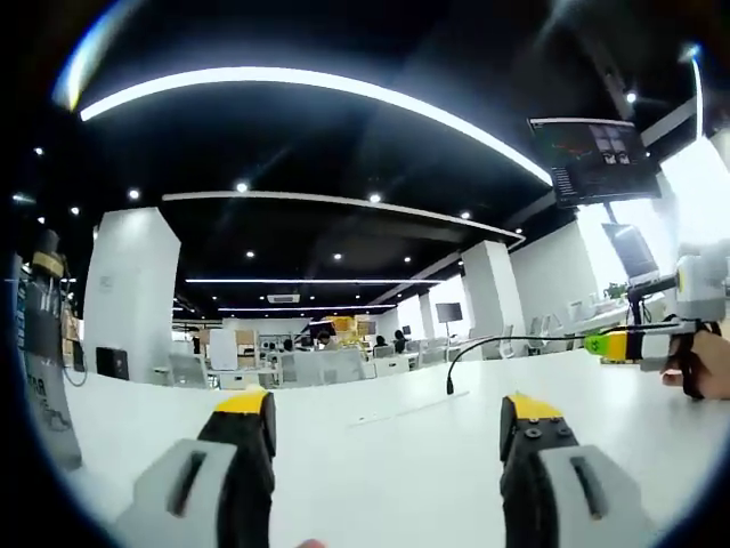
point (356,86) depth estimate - 125 centimetres
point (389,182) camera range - 300 centimetres
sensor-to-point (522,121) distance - 196 centimetres
